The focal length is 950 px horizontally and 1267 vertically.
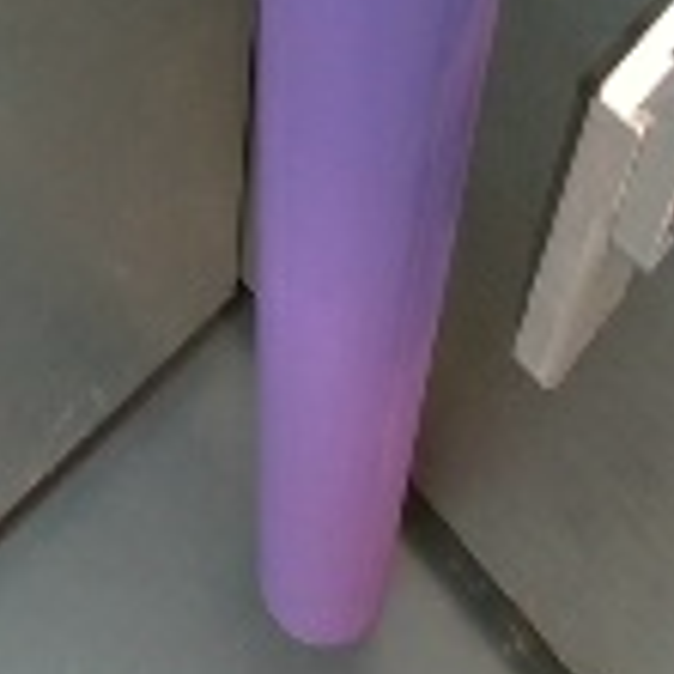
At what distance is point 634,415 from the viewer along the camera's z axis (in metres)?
0.212

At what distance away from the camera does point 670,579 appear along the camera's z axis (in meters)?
0.209

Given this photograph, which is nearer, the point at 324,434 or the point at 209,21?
the point at 324,434

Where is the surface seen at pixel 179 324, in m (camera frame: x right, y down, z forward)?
(-0.042, -0.003, 0.250)

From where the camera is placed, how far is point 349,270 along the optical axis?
13.8cm

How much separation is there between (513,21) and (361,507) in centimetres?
9.6

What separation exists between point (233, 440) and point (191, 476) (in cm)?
1.3

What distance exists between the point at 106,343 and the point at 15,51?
0.058 m

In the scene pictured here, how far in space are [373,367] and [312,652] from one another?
0.089 meters

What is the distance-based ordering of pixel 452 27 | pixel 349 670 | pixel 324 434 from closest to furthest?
pixel 452 27 < pixel 324 434 < pixel 349 670

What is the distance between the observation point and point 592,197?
116mm

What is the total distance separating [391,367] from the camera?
6.13 inches

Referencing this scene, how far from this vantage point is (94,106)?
23.0 centimetres

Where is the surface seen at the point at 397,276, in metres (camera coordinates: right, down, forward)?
(0.009, -0.007, 0.140)

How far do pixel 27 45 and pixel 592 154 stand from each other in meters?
0.152

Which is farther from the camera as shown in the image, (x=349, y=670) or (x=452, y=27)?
(x=349, y=670)

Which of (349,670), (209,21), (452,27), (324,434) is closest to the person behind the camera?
(452,27)

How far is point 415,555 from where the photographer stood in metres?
0.239

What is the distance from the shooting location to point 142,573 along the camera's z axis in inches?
9.08

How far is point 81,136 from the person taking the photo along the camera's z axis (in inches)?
9.02

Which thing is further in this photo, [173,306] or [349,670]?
[173,306]

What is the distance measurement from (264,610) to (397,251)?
112 millimetres

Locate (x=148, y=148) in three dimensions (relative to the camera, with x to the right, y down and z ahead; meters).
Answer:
(-0.048, -0.036, 0.240)
